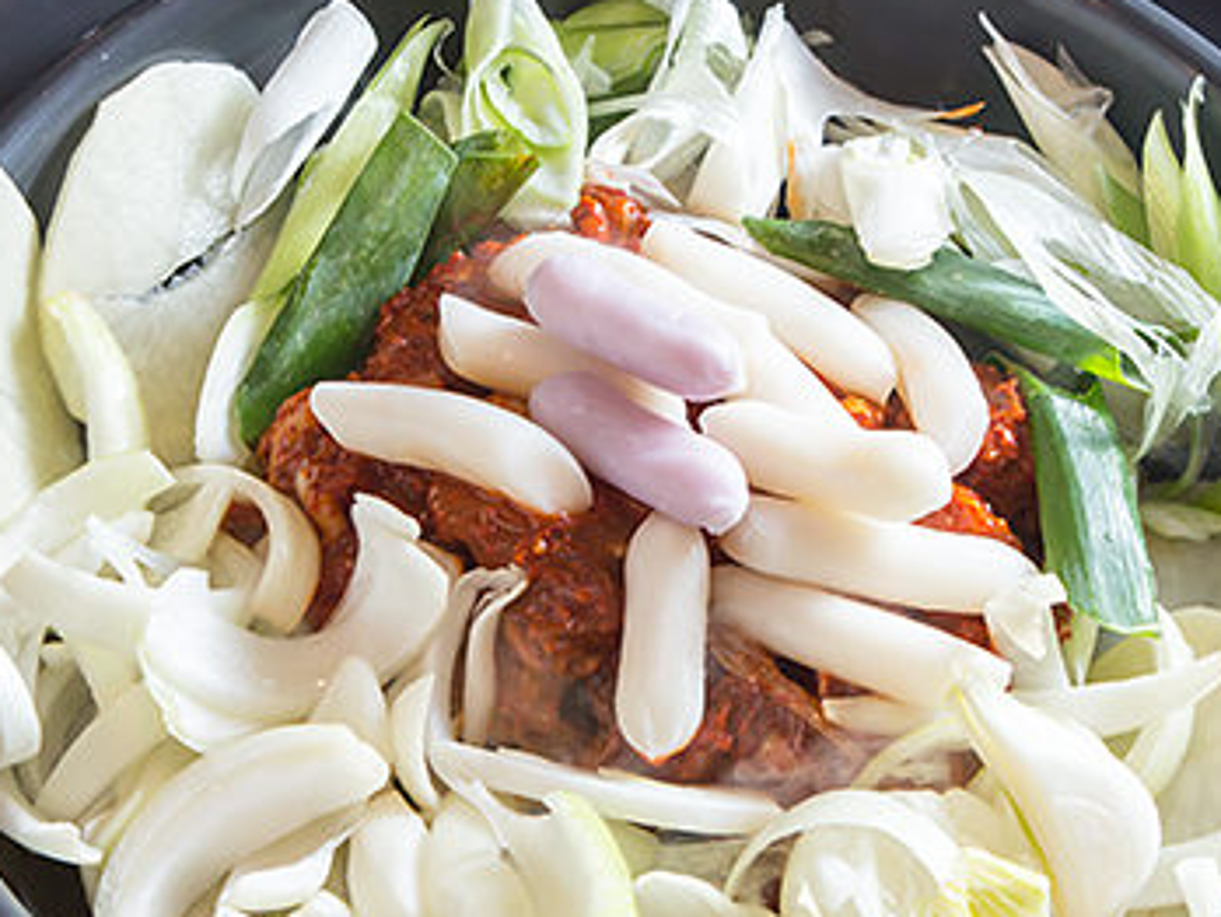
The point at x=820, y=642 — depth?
Close to 65 cm.

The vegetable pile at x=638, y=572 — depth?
Close to 65 cm.

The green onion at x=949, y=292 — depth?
Close to 69 cm.

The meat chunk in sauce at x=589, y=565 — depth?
Close to 66 cm.

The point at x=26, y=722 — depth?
Close to 64 cm.

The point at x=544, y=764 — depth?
Close to 64 cm.

